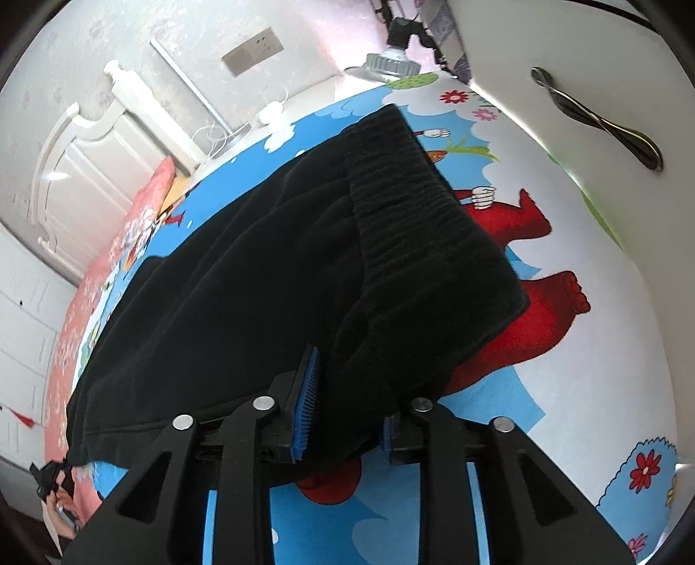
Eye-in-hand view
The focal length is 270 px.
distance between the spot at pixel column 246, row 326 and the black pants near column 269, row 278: 3 centimetres.
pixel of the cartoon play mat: column 564, row 304
